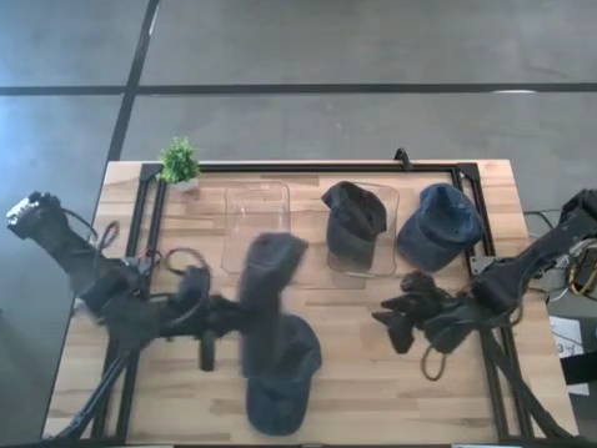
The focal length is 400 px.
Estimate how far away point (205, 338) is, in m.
0.544
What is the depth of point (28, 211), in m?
0.636
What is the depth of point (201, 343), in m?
0.539
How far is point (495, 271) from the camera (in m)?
0.666
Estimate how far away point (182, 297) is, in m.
0.569
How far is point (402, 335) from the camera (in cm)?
71.0
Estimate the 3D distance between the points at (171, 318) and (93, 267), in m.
0.140
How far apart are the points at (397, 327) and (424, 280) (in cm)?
10.8
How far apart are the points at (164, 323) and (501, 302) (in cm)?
53.3
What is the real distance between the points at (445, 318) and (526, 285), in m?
0.148
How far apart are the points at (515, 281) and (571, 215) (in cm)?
14.8
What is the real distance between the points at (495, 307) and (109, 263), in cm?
61.5
